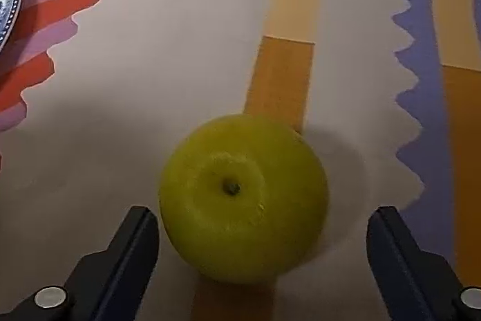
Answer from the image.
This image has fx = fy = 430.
Within the camera frame, is the yellow-green apple at x=242, y=198 situated up or down from the blue-and-white patterned plate at x=5, y=11?
Answer: down
Given a maximum jaw aperture of 70 millimetres, is the yellow-green apple at x=242, y=198 too wide to be grasped between the jaws? Return a boolean.
Answer: False
Look at the blue-and-white patterned plate at x=5, y=11. Is the yellow-green apple at x=242, y=198 farther from the camera than that, or closer?
Answer: closer
Does the yellow-green apple at x=242, y=198 appear to the left or to the right of the blue-and-white patterned plate at x=5, y=11 in the frame?
Answer: right
